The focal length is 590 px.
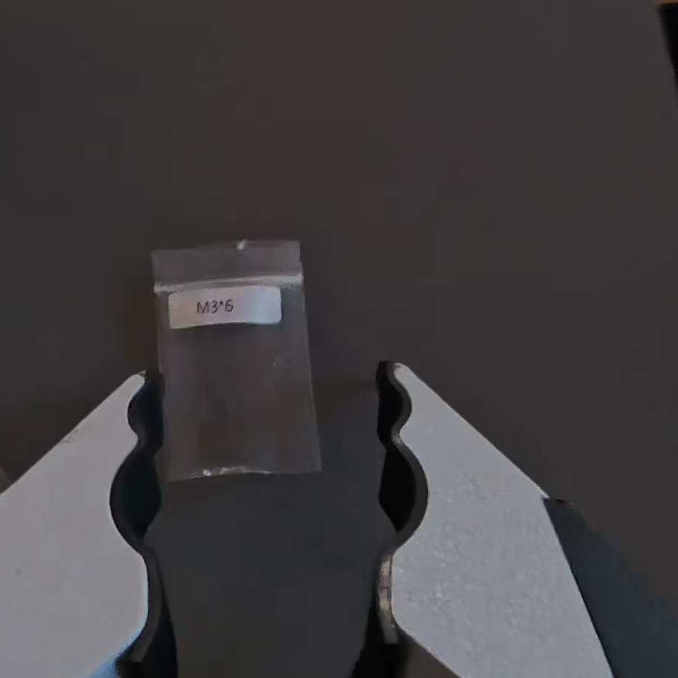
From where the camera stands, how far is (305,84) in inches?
7.32

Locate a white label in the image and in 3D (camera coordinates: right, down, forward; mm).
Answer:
(226,308), at (-32, -7, 161)

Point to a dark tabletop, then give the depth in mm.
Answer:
(183,63), 187 mm

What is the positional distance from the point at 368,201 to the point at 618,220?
0.067 metres

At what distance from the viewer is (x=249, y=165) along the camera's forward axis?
177 millimetres

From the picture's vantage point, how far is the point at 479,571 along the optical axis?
79 millimetres

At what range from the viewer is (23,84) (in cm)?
18.2

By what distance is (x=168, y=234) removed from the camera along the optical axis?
16.9cm

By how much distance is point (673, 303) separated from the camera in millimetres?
169

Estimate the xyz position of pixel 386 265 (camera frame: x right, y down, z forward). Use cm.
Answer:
(1.1, -1.8, 16.9)

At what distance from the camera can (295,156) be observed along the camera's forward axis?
178 millimetres

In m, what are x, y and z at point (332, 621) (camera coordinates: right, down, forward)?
(-0.003, 0.070, 0.137)

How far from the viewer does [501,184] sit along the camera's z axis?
0.585ft
